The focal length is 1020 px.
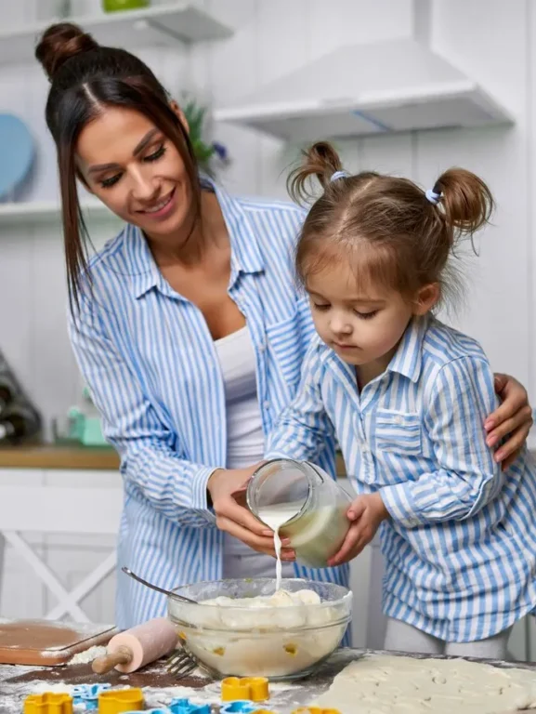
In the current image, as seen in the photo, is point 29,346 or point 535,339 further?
point 29,346

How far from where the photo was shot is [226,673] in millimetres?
1173

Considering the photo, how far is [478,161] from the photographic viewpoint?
297 cm

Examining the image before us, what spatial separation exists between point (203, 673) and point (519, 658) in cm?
163

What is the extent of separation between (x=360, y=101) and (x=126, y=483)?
1.30m

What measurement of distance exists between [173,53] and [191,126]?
13.7 inches

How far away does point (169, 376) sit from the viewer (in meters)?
1.74

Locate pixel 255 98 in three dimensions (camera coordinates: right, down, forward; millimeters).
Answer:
(-33, -714, 2807)

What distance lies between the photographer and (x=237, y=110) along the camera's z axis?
2.81 meters

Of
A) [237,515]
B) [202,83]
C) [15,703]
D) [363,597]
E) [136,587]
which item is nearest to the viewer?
[15,703]

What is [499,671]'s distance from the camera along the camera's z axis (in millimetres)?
1175

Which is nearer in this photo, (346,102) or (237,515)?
(237,515)

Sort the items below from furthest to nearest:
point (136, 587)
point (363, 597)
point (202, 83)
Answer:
point (202, 83), point (363, 597), point (136, 587)

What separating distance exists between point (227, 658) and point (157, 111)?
34.4 inches

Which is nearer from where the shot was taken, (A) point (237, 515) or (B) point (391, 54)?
(A) point (237, 515)

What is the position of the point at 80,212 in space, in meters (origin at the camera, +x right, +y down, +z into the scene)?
(-0.31, -0.24, 1.67)

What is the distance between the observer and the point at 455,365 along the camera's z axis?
1.43 metres

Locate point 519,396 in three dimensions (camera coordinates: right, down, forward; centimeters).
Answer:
(37, 6, 149)

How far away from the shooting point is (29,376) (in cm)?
359

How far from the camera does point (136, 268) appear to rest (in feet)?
5.83

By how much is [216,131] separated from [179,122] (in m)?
1.70

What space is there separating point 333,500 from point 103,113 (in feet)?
2.35

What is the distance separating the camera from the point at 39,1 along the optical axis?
11.8ft
